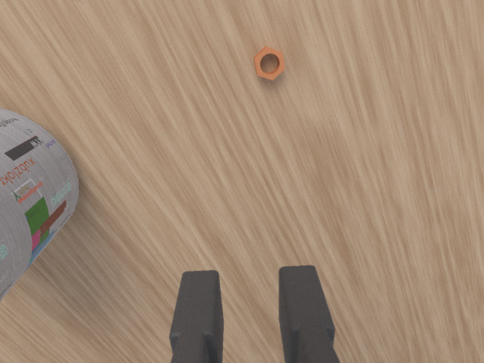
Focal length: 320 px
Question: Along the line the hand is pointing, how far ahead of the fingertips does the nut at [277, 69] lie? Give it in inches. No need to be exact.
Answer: About 4 inches.

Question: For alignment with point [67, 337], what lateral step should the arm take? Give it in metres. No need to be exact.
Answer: Left by 0.12 metres.

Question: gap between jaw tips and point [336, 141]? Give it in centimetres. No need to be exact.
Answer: About 11 centimetres.

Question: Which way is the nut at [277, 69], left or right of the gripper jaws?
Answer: Right.

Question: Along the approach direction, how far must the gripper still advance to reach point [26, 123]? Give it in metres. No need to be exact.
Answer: About 0.08 metres.

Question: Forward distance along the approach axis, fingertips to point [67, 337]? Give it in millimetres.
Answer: About 90 millimetres.

